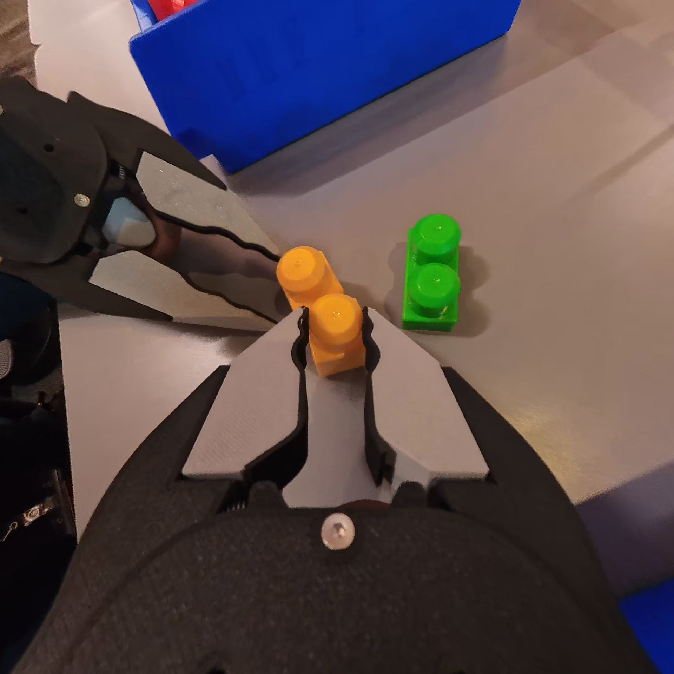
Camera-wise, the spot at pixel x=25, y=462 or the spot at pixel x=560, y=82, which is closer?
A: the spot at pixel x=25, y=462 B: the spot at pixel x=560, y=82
B
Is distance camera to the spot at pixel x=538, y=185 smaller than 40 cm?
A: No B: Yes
B
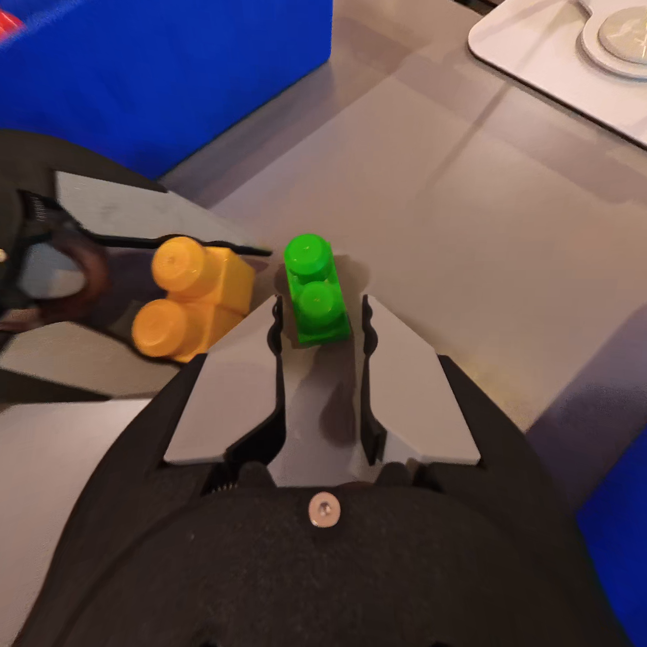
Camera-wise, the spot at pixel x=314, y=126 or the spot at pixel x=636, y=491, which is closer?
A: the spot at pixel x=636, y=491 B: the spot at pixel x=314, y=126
A
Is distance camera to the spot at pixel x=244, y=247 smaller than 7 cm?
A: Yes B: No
B
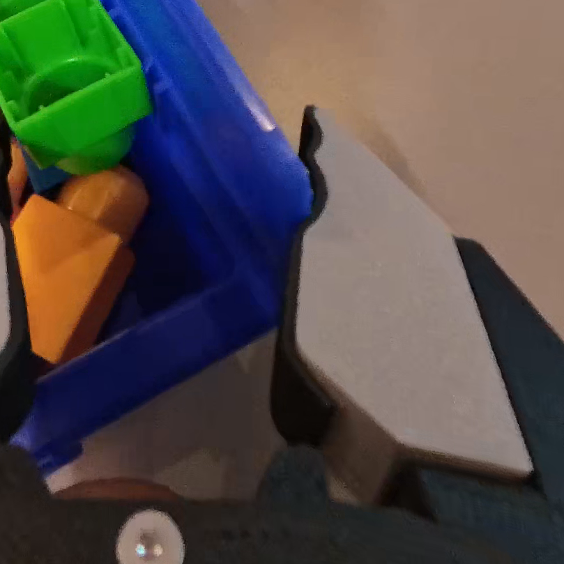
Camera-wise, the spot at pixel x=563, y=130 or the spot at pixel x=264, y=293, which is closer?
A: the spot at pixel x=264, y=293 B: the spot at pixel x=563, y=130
A
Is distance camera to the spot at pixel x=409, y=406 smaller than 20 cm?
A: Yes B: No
A
